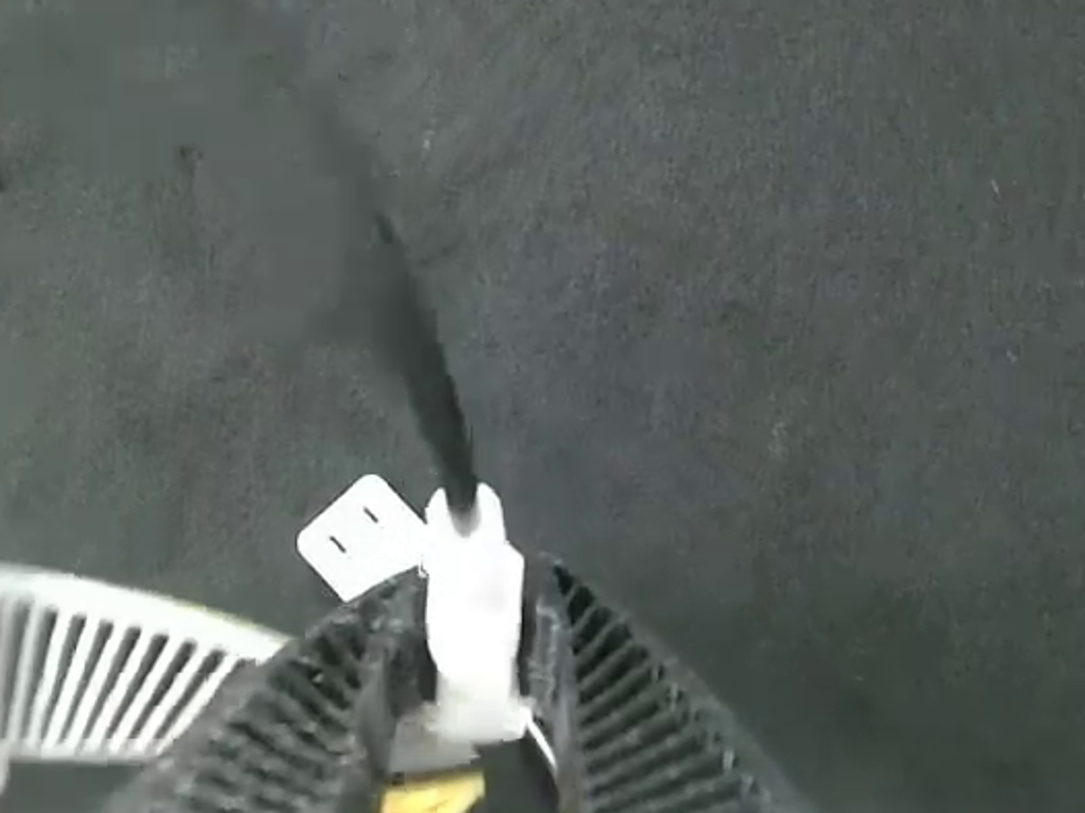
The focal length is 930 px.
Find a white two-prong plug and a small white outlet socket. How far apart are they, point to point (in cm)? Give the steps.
White two-prong plug: at (471, 622), depth ≈ 12.3 cm
Small white outlet socket: at (362, 533), depth ≈ 27.0 cm
Gap across the image ≈ 4.0 cm
Depth gap = 27.0 - 12.3 = 14.7 cm
Straight-line distance = √(gap across the image² + depth gap²) = √(4.0² + 14.7²) = 15.2 cm
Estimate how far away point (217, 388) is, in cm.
27.4
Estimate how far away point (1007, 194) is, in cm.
29.9
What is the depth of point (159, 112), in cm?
28.7
